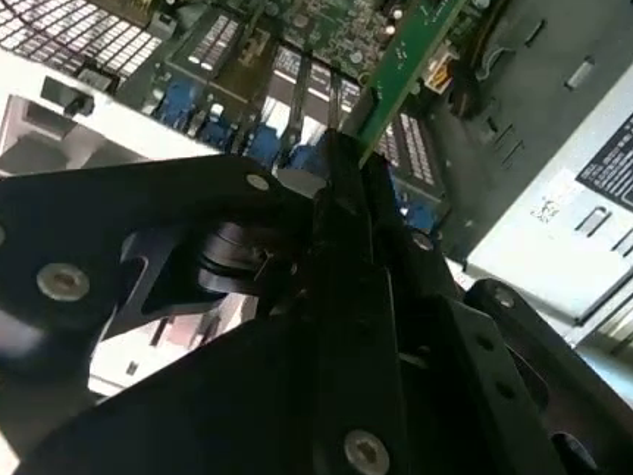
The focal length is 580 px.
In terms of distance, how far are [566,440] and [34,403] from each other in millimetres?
86

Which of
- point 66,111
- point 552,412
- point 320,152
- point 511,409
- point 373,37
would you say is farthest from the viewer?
point 373,37

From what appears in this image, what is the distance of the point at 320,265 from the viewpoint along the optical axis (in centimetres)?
9.9

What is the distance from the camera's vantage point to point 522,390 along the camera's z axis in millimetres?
88

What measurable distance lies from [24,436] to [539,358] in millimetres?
88

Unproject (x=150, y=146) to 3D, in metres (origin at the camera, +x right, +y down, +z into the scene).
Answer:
(-0.064, -0.035, 0.222)

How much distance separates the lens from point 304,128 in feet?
0.881

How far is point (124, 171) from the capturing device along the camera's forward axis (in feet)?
0.325

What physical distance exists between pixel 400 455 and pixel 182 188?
0.059 meters

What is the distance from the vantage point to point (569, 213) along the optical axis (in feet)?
0.779

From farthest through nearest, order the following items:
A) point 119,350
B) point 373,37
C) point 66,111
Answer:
point 119,350 > point 373,37 > point 66,111

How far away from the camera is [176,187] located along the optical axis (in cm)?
10.3

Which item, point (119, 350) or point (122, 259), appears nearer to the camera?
point (122, 259)

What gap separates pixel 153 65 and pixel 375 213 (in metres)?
0.182

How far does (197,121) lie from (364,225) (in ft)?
0.491

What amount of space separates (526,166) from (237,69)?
14.0 centimetres

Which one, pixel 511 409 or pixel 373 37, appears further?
pixel 373 37

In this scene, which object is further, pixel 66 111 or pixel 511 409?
pixel 66 111

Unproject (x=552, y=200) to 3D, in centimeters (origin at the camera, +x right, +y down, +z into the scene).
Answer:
(9.5, -1.5, 23.4)

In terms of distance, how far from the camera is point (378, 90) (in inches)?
6.44

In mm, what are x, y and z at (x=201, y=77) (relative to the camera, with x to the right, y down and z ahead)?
(-50, -70, 251)

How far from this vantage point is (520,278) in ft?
0.838

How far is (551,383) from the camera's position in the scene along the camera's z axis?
4.28 inches
